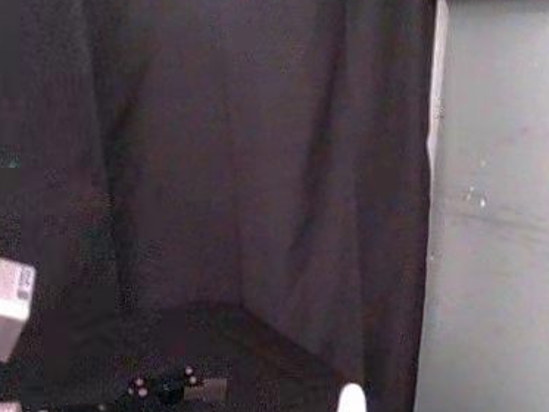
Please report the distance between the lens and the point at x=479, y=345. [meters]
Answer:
~0.890 m.
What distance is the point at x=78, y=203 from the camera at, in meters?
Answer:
~0.798 m.
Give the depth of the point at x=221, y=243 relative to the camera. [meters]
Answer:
~0.913 m.
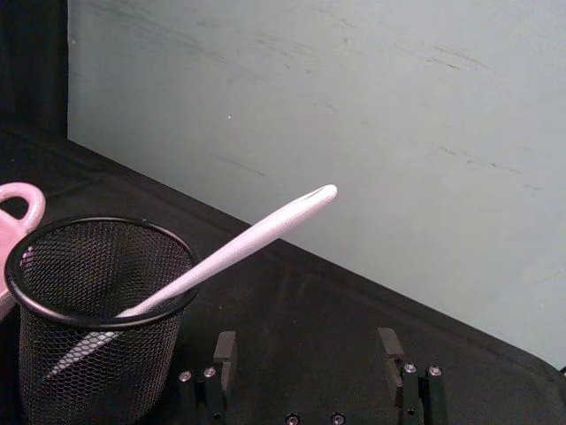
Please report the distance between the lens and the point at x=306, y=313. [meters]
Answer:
~0.345 m.
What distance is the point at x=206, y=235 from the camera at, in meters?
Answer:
~0.395 m.
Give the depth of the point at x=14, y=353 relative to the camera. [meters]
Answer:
~0.237 m.
